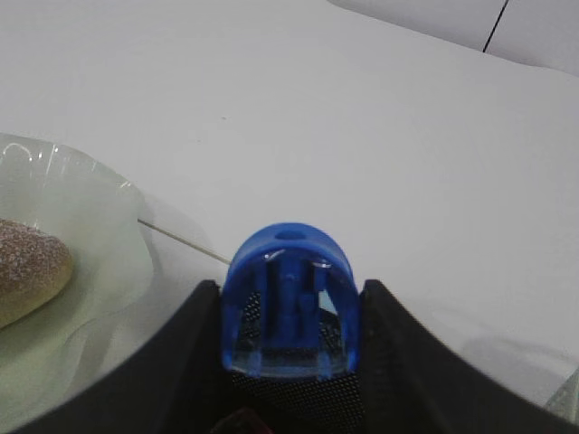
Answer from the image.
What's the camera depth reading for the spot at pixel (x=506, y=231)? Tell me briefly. The depth is 15.8 inches.
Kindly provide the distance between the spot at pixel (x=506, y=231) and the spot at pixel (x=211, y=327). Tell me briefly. Roughly 14.6 inches in a straight line.
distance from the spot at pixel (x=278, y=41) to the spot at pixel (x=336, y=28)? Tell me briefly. About 4.6 inches.
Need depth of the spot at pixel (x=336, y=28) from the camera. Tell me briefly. Approximately 27.1 inches.
